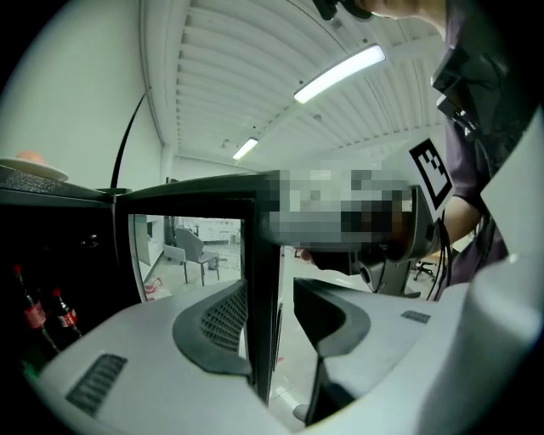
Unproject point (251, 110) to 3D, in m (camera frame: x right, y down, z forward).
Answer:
(-0.353, -1.977, 1.948)

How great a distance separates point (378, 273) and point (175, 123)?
3.452 m

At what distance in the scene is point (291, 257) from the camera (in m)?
3.023

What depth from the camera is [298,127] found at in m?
2.408

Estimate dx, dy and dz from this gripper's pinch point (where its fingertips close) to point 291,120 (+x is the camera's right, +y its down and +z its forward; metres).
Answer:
(0.385, -1.837, 1.903)

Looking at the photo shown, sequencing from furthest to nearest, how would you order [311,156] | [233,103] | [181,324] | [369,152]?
[311,156]
[369,152]
[233,103]
[181,324]

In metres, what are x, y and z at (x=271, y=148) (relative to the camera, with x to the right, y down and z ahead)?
(0.032, -1.981, 3.414)

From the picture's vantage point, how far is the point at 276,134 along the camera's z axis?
2.749 metres

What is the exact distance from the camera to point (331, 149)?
319.4 centimetres

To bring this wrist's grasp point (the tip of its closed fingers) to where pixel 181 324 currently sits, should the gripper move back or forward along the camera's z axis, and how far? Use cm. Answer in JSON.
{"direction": "back", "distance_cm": 6.8}

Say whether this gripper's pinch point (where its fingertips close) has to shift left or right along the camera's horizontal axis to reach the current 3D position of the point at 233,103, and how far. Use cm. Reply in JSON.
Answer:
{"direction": "left", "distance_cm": 64.8}

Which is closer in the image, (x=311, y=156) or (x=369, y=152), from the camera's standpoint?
(x=369, y=152)

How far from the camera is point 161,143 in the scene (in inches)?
85.58

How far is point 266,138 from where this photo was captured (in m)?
2.647

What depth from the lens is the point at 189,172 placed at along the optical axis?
3.503 metres

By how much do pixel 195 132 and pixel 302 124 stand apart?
2.435 m

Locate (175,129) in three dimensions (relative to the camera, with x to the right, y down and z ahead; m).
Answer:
(-2.102, -1.957, 2.141)

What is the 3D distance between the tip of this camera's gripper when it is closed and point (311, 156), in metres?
4.276

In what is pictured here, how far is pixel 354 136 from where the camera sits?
2419mm

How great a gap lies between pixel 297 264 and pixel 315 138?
2989 mm

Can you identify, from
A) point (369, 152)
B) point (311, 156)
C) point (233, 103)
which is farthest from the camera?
point (311, 156)

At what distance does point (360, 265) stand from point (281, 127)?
279.6 centimetres

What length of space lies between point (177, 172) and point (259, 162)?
276.2cm

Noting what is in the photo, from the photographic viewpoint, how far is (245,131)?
2.631 meters

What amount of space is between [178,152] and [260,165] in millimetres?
2806
